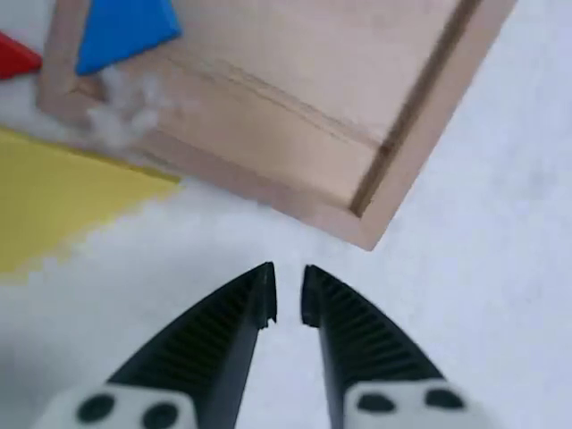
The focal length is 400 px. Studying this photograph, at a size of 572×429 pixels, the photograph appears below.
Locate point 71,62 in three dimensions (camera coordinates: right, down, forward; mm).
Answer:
(-68, -46, 122)

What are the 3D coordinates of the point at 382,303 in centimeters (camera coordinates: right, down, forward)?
(3.7, 3.8, 17.1)

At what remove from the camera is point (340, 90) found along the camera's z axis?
0.133 m

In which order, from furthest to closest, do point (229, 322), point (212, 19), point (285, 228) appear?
point (285, 228) > point (212, 19) > point (229, 322)

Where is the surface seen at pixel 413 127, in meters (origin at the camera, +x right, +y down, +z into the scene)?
(0.039, -0.029, 0.133)

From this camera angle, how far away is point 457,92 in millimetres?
130

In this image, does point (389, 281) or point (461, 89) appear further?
point (389, 281)

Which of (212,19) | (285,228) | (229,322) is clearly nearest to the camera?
(229,322)

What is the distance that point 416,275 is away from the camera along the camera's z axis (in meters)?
0.167

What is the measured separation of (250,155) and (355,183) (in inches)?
1.52

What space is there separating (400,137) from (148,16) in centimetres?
8.7

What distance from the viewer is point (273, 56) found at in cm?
12.8

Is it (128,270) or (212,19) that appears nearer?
(212,19)

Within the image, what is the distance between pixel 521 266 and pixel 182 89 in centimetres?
14.9

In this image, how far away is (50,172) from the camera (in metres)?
0.135

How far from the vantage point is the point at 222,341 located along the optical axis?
0.301 ft

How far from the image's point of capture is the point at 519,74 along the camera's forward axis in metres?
0.139

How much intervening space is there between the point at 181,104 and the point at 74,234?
2.41 inches

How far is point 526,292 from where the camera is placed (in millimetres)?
173

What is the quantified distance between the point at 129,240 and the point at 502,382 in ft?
0.589

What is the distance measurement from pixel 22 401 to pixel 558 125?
24.8cm

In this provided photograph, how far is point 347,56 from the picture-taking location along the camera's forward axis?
5.09 inches

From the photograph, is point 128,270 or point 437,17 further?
point 128,270
